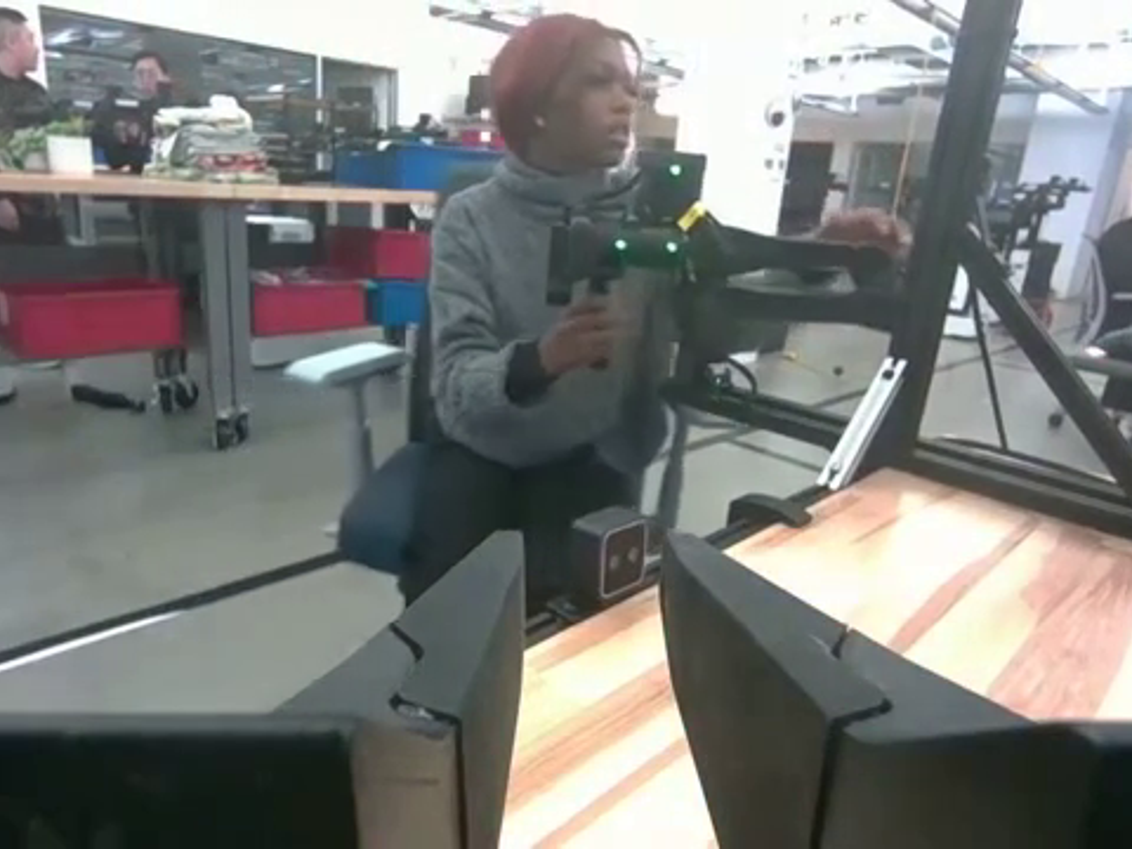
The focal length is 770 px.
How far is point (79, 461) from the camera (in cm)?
257.6
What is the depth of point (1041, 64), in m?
3.73
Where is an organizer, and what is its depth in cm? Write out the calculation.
Position in the image: (64, 319)
Opposite edges: (86, 282), (89, 355)
Size in pixels = √((89 − 86)² + (355 − 282)²) = 73 px
Real size ≈ 23.5 cm
Depth = focal length × real size / size in pixels = 770 × 23.5 / 73 = 247.9 cm
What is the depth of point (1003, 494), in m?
0.70
